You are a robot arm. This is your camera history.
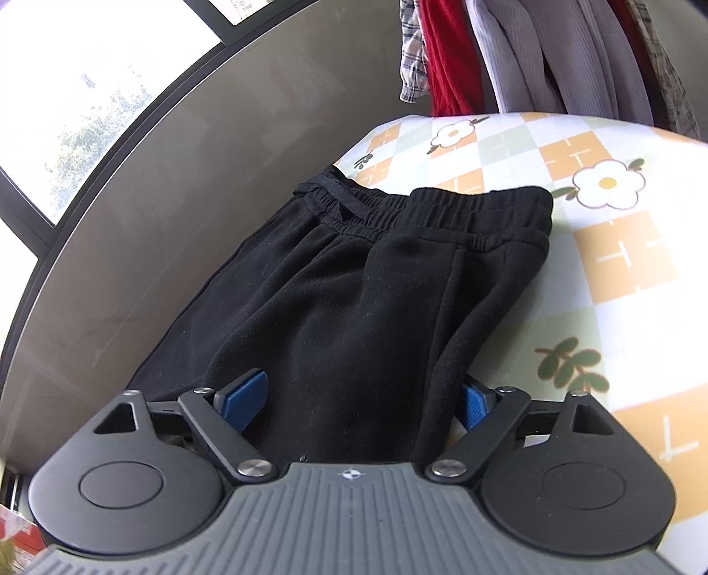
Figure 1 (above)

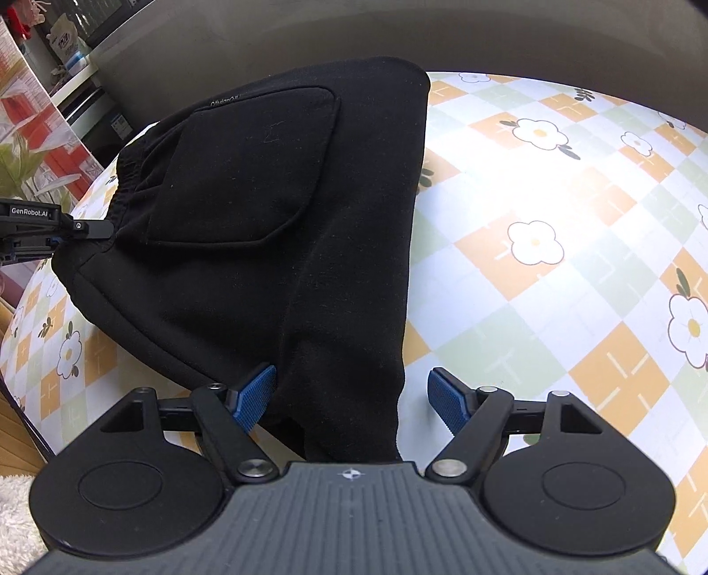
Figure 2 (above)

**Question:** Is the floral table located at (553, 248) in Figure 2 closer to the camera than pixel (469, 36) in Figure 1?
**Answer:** yes

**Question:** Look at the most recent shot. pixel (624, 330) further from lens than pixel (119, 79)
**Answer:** no

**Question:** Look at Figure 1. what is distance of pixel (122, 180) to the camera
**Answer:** approx. 51.9 cm

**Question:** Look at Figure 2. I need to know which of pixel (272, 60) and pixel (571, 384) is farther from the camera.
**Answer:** pixel (272, 60)

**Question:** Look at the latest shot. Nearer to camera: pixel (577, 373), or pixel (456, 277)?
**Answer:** pixel (577, 373)

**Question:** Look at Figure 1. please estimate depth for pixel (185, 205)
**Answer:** approx. 60.2 cm

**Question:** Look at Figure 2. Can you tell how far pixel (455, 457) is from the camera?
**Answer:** approx. 6.1 cm

